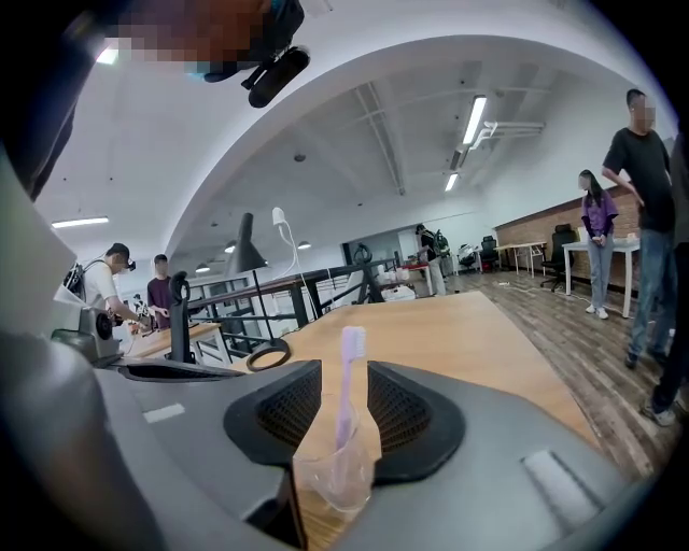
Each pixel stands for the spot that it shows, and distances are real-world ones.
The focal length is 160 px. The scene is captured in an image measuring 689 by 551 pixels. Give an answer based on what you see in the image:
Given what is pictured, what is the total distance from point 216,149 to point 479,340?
7.070 ft

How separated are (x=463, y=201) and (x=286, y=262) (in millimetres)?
5995

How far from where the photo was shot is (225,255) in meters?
4.977

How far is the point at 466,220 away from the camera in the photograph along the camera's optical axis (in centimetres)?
428.4

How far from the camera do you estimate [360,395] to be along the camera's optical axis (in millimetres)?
254

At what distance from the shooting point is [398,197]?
4873mm

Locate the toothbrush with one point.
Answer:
(347, 393)

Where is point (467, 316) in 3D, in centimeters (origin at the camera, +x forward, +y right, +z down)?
(44.7, 40.0, 13.1)

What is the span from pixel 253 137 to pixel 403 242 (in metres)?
4.801

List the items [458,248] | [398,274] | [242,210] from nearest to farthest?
[398,274] < [242,210] < [458,248]

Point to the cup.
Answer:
[335, 479]

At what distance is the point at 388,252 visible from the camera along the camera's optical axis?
5079 mm

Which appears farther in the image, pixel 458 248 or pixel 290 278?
pixel 458 248

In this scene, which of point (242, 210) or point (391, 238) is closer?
point (242, 210)

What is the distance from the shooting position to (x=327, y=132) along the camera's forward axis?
2.258 meters

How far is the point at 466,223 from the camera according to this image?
14.085 ft

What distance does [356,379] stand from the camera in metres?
0.303

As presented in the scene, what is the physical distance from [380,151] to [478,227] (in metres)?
3.839

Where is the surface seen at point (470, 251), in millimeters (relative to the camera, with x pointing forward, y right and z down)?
(4202, 3855, -784)
